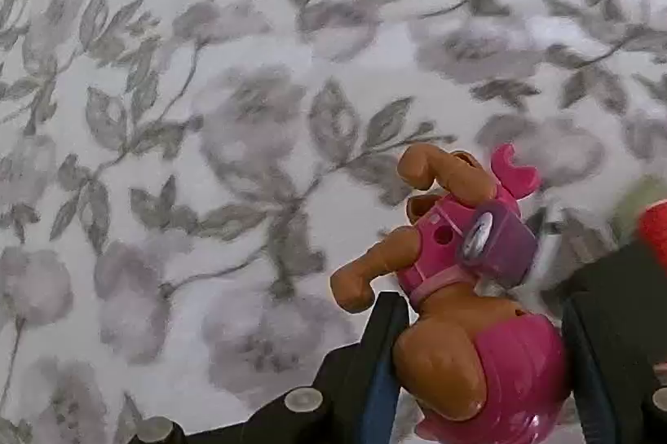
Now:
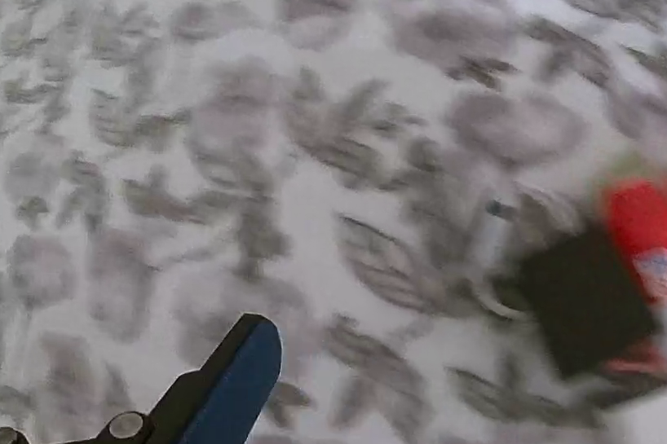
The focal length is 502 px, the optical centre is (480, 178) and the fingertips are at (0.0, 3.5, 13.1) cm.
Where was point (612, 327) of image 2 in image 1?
[655, 334]
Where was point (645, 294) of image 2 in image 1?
out of view
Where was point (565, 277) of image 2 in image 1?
[610, 288]
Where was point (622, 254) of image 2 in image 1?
[664, 268]
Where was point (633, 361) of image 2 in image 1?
out of view
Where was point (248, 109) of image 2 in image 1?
[270, 119]
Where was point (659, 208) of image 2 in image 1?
out of view
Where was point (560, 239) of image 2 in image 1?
[599, 254]
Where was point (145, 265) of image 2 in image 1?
[159, 283]
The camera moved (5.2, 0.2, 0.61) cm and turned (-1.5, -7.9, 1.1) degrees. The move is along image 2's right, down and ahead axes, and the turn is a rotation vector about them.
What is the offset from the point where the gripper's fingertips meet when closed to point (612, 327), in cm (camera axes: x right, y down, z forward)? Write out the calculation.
Match in image 1: (655, 334)
Lens distortion: too large to triangulate
Estimated depth ~ 16.7 cm
Right of the camera ~ 4.7 cm
Down from the camera ~ 5.3 cm
Offset = (right, down, depth) - fingertips = (4.7, 5.3, 16.7) - (0.0, 3.5, 13.1) = (4.7, 1.8, 3.6) cm
If I closed now, would that point be between the fingertips? no
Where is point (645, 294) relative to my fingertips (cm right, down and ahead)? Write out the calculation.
Match in image 1: out of view, so can't triangulate
Estimated depth ~ 18.3 cm
Right of the camera ~ 6.4 cm
Down from the camera ~ 4.5 cm
Offset = (right, down, depth) - fingertips = (6.4, 4.5, 18.3) - (0.0, 3.5, 13.1) = (6.4, 1.0, 5.2) cm
If I closed now, would that point be between the fingertips? no
